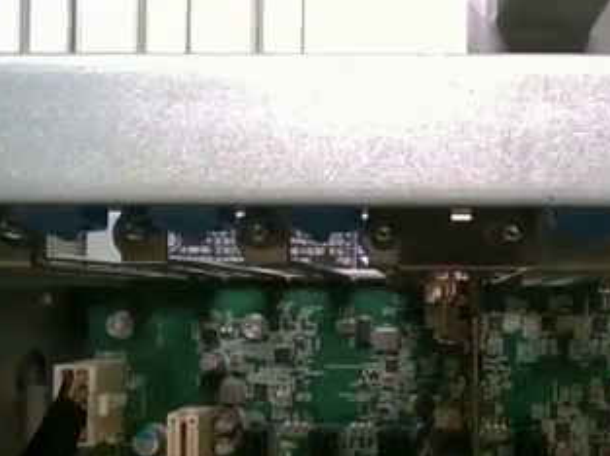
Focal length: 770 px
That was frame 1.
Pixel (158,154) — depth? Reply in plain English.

Approximately 0.088 meters.

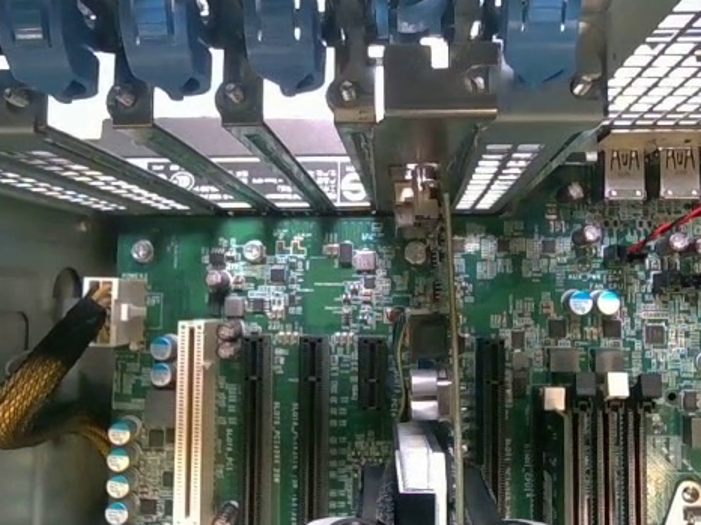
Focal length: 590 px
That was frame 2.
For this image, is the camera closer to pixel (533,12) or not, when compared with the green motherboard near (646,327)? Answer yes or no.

Yes.

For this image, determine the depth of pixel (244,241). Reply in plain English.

It's about 0.219 meters away.

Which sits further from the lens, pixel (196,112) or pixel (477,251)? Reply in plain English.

Probably pixel (477,251).

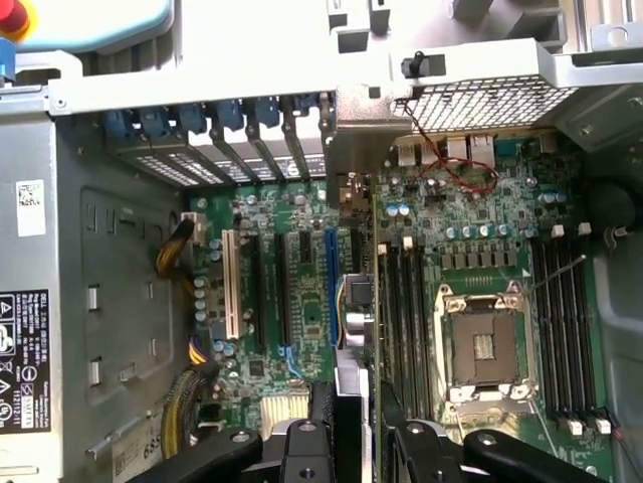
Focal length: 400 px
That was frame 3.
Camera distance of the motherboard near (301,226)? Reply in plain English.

Approximately 0.327 meters.

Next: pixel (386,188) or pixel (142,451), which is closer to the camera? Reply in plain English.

That would be pixel (142,451).

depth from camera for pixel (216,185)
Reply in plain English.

0.327 meters or so.

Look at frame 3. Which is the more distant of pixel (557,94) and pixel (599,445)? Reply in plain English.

Pixel (599,445) lies farther out.

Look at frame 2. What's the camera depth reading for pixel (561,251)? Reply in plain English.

It's roughly 0.207 meters from the lens.

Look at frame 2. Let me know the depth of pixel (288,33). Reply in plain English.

0.093 meters or so.

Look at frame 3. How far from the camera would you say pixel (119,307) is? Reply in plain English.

Estimated at 0.231 meters.

